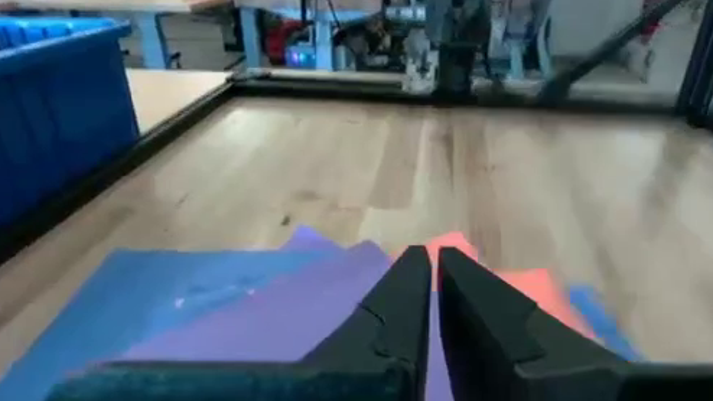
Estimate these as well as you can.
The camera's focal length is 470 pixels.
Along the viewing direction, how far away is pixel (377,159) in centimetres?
54.5 centimetres from the camera.
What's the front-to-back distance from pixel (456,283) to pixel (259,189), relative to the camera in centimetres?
40.5 centimetres farther.
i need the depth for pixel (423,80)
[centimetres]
72.8 centimetres.
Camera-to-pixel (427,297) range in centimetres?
8.0 centimetres.
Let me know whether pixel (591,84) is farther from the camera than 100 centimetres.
no
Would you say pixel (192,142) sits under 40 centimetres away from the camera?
no
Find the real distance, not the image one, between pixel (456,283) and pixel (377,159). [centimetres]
I'd say 46.5 centimetres.
